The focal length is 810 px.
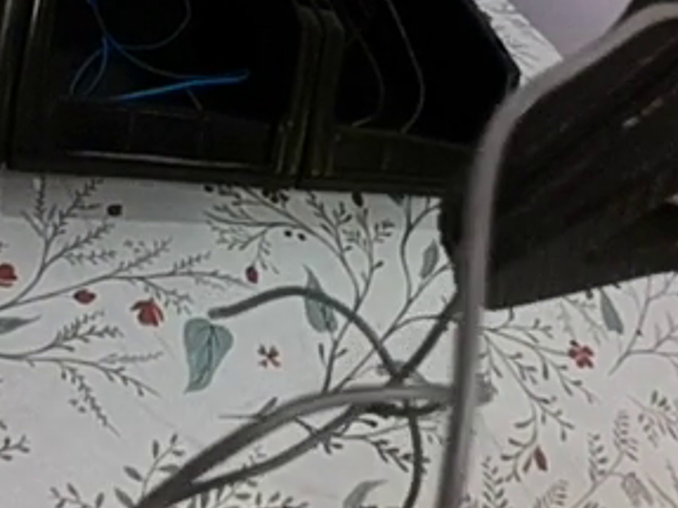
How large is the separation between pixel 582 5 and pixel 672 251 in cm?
61.8

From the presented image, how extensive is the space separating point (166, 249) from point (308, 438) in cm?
9.2

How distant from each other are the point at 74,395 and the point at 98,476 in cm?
2.9

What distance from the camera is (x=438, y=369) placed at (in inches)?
13.82

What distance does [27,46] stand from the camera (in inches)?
9.85

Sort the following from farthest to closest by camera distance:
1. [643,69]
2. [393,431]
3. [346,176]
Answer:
1. [346,176]
2. [393,431]
3. [643,69]

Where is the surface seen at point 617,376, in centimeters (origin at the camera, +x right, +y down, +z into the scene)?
(14.8, 6.8, 41.2)

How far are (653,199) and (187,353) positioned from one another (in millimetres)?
221

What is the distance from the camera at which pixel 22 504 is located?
0.744 feet

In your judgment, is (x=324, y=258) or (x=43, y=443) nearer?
(x=43, y=443)

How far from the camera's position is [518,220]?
0.322ft

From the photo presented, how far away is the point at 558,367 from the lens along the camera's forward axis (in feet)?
1.290

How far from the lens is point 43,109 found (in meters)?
0.261

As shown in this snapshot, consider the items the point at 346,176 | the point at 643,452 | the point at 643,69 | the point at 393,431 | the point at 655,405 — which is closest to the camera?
the point at 643,69

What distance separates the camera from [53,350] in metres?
0.263

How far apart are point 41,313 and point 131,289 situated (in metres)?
0.038

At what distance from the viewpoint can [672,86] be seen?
9.2 centimetres

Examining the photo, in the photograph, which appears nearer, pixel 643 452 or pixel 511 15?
pixel 643 452

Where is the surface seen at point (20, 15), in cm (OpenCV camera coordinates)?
(-10.7, -7.7, 24.6)

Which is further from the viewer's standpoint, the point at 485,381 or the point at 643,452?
the point at 643,452

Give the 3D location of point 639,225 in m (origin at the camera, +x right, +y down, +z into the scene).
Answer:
(0.043, -0.003, 0.110)

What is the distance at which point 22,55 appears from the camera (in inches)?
9.87

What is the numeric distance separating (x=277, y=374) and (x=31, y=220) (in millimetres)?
109
